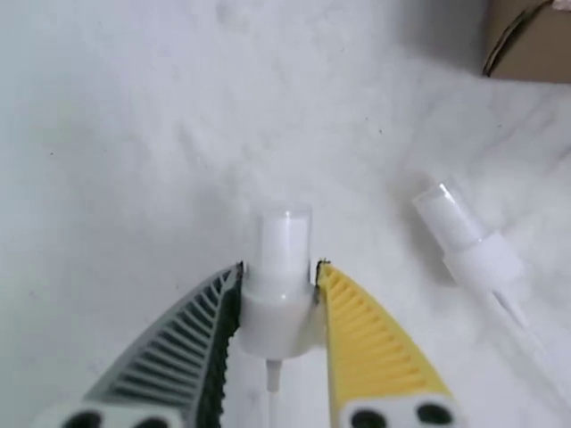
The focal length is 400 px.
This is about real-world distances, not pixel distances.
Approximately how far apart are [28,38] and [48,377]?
0.574 feet

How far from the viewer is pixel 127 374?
0.085 meters

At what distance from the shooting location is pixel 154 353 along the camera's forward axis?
9.0 centimetres

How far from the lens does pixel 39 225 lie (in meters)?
0.200

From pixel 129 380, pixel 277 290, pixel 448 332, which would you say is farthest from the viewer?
pixel 448 332

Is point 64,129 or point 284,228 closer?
point 284,228

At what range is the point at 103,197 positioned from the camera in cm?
19.5

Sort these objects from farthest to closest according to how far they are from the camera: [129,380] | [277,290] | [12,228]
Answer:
[12,228] > [277,290] > [129,380]

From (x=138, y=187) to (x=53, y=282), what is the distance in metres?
0.062

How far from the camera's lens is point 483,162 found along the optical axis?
6.36 inches

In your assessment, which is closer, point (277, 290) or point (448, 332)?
point (277, 290)

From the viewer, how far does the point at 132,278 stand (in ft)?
0.612

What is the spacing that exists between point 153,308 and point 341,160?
0.352 feet

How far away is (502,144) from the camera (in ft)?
0.527

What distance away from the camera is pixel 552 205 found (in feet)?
0.507

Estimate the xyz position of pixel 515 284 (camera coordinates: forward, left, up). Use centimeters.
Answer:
(15.4, -8.7, -2.7)

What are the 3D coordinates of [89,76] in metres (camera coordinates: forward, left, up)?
(0.205, 0.100, 0.070)

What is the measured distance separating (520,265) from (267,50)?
13.8 cm

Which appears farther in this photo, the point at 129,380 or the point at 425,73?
the point at 425,73

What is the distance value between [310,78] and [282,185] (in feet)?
0.165

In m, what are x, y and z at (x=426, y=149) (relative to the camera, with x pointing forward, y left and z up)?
(0.167, -0.058, 0.027)

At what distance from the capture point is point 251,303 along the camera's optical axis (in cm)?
12.0

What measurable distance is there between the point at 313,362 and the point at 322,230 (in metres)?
0.055
